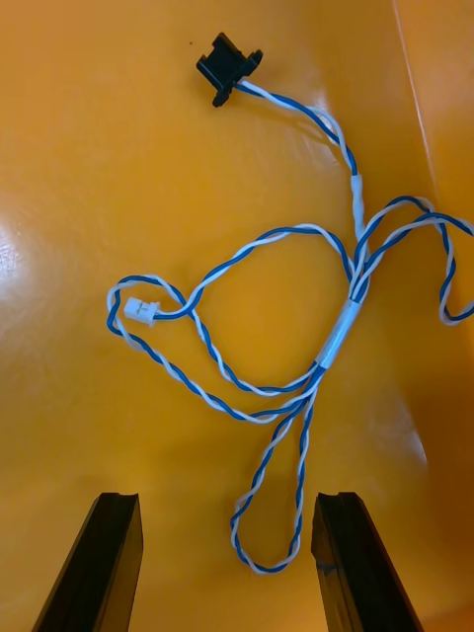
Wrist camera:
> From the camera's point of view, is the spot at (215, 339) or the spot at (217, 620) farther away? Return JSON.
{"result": "spot at (217, 620)"}
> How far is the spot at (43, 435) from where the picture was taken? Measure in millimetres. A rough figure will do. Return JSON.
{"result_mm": 112}
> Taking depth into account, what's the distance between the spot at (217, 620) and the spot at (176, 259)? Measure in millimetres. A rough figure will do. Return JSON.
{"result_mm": 121}
